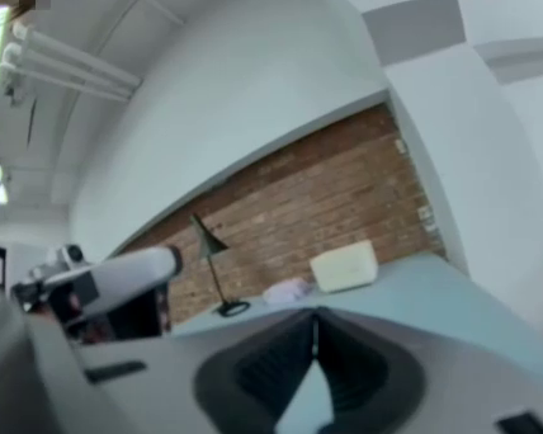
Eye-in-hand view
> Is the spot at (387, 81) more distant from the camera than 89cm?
No.
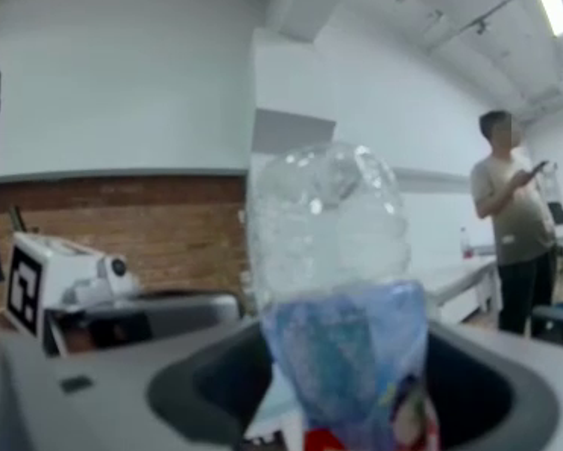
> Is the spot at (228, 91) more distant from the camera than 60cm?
Yes.
